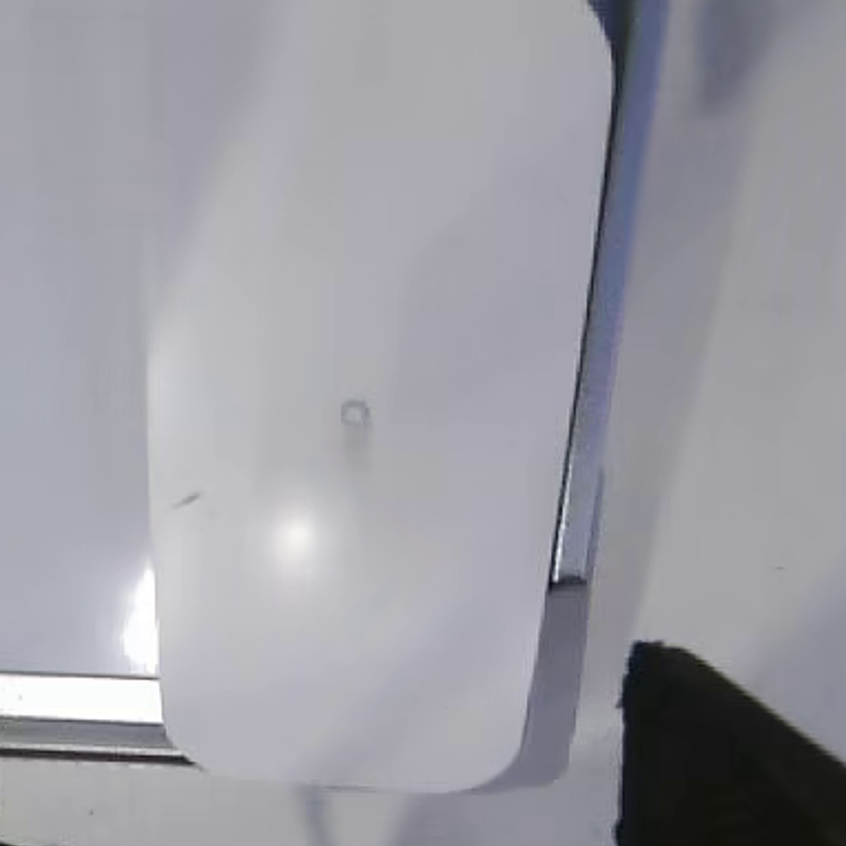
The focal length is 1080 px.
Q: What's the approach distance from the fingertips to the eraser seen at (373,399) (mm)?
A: 51 millimetres forward.
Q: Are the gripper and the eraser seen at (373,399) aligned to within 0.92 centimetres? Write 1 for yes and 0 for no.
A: 0
